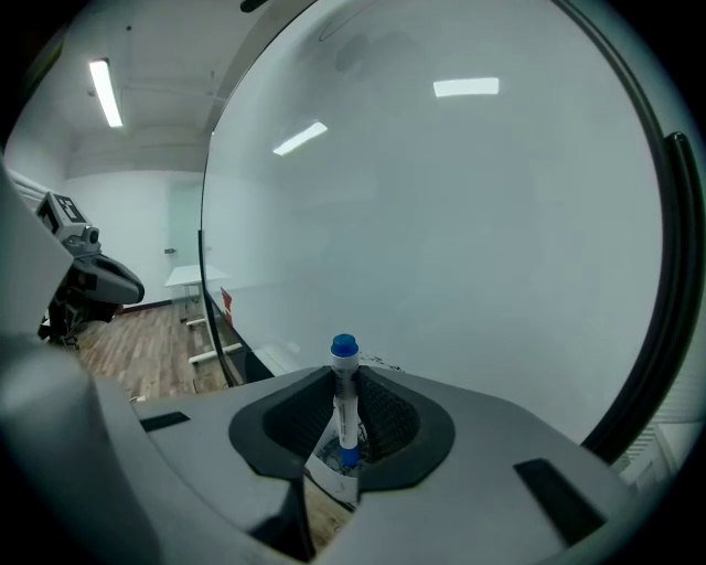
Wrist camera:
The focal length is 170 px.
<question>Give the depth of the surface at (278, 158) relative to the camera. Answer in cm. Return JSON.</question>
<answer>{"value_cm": 15.8}</answer>
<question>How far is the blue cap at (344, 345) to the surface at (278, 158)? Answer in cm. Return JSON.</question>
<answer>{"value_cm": 20.9}</answer>
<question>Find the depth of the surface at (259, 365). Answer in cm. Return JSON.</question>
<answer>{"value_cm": 23.0}</answer>
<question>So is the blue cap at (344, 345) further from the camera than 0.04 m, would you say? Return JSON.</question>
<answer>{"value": true}</answer>
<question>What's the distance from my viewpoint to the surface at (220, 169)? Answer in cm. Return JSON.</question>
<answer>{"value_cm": 37.7}</answer>
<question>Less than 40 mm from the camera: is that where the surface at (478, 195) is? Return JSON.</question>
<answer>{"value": false}</answer>
